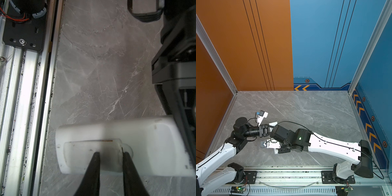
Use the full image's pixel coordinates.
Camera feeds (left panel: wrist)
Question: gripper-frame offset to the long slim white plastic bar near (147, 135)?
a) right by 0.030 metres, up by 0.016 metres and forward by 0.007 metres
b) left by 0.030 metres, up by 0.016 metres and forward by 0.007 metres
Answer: a) right by 0.030 metres, up by 0.016 metres and forward by 0.007 metres

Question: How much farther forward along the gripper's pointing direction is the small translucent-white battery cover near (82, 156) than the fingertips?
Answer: 0.008 metres

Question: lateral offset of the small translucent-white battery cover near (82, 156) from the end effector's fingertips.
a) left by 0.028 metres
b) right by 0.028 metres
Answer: a) left by 0.028 metres

